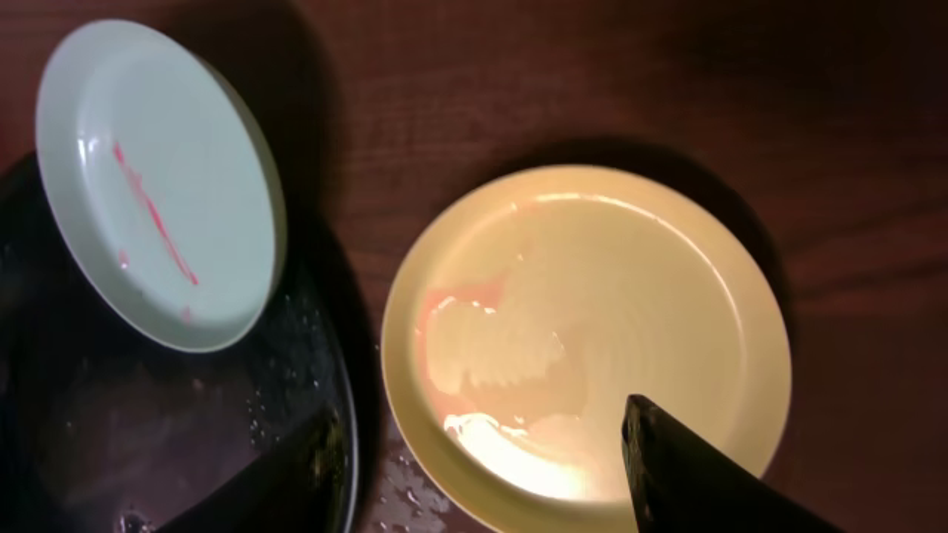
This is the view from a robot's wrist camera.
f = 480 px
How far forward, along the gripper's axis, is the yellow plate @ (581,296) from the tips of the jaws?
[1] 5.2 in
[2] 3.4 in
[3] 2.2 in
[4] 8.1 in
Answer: [1] 5.2 in
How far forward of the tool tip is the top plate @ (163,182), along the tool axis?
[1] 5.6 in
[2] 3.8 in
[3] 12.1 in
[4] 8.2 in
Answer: [4] 8.2 in
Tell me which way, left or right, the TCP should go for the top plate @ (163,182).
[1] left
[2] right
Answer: [1] left
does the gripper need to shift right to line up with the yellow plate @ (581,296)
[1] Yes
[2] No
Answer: [1] Yes
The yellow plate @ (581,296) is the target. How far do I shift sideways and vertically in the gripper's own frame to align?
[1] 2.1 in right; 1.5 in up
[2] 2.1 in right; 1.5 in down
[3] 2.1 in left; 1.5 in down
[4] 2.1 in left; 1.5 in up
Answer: [2] 2.1 in right; 1.5 in down
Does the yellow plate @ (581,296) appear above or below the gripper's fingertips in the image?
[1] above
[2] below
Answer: [1] above
